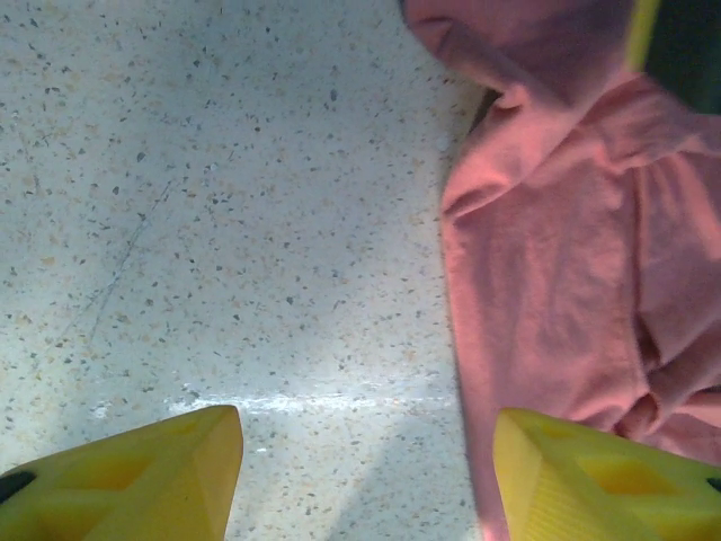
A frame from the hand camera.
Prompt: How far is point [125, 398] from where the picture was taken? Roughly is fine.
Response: 21 centimetres from the camera.

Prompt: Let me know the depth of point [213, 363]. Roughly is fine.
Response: Roughly 22 centimetres from the viewpoint.

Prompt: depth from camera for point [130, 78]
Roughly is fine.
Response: It's roughly 19 centimetres from the lens.

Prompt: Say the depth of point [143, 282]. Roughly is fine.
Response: Looks like 21 centimetres.

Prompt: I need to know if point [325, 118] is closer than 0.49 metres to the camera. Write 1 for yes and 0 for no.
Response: 1

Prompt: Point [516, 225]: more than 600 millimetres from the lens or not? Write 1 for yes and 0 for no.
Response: 0

